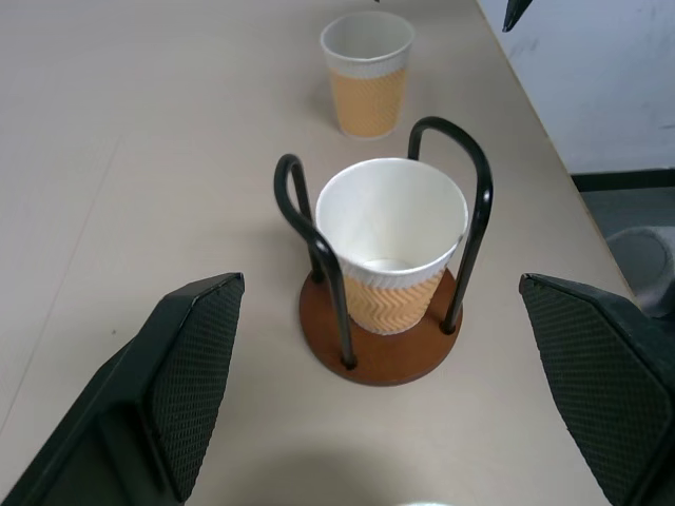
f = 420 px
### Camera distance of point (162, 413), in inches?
2.5 in

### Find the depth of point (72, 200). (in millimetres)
361 mm

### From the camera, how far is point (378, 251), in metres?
0.275 m

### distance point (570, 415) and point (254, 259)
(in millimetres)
251 mm

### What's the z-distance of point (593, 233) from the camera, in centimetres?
30.2 cm

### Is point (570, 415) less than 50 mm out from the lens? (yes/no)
no

